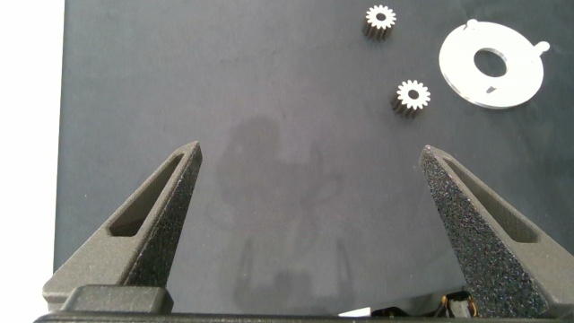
The span of the disc at (511, 86) from edge to edge is 14cm.
